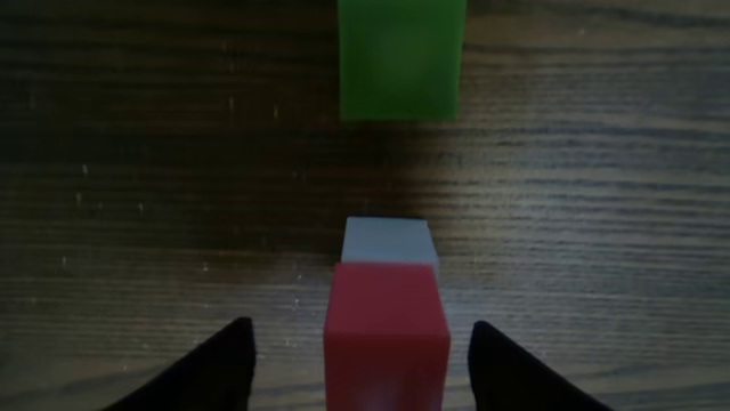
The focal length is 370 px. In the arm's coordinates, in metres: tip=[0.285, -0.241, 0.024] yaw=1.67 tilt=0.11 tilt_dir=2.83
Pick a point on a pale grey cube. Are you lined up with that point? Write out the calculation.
Pale grey cube: at (389, 242)
Where the gripper would land: (357, 343)
Error right in the picture ≈ 0.008 m
Error up in the picture ≈ 0.021 m
Picture right, in the arm's axes = (cos(yaw), sin(yaw)) = (cos(1.67), sin(1.67)) = (-0.099, 0.995)
Picture up, in the arm's axes = (-sin(yaw), cos(yaw)) = (-0.995, -0.099)
Move = error right × picture right + error up × picture up = 0.008 × (-0.099, 0.995) + 0.021 × (-0.995, -0.099) = (-0.022, 0.006) m
New position = tip + move = (0.285, -0.241) + (-0.022, 0.006) = (0.263, -0.235) m
Length of the move = √((-0.022)² + 0.006²) = 0.023 m
Lined up (within 0.02 m)? 0.023 ≥ 0.02, so no
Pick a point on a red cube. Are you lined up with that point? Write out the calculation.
Red cube: at (383, 336)
Where the gripper would land: (357, 343)
Error right in the picture ≈ 0.005 m
Error up in the picture ≈ 0.019 m
Picture right, in the arm's axes = (cos(yaw), sin(yaw)) = (cos(1.67), sin(1.67)) = (-0.099, 0.995)
Picture up, in the arm's axes = (-sin(yaw), cos(yaw)) = (-0.995, -0.099)
Move = error right × picture right + error up × picture up = 0.005 × (-0.099, 0.995) + 0.019 × (-0.995, -0.099) = (-0.019, 0.003) m
New position = tip + move = (0.285, -0.241) + (-0.019, 0.003) = (0.266, -0.238) m
Length of the move = √((-0.019)² + 0.003²) = 0.019 m
Lined up (within 0.02 m)? 0.019 < 0.02, so yes
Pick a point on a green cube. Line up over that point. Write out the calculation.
Green cube: at (402, 57)
Where the gripper would land: (357, 343)
Error right in the picture ≈ 0.009 m
Error up in the picture ≈ 0.069 m
Picture right, in the arm's axes = (cos(yaw), sin(yaw)) = (cos(1.67), sin(1.67)) = (-0.099, 0.995)
Picture up, in the arm's axes = (-sin(yaw), cos(yaw)) = (-0.995, -0.099)
Move = error right × picture right + error up × picture up = 0.009 × (-0.099, 0.995) + 0.069 × (-0.995, -0.099) = (-0.070, 0.002) m
New position = tip + move = (0.285, -0.241) + (-0.070, 0.002) = (0.215, -0.239) m
Length of the move = √((-0.070)² + 0.002²) = 0.070 m
Already lined up (within 0.02 m)? 0.070 ≥ 0.02, so no
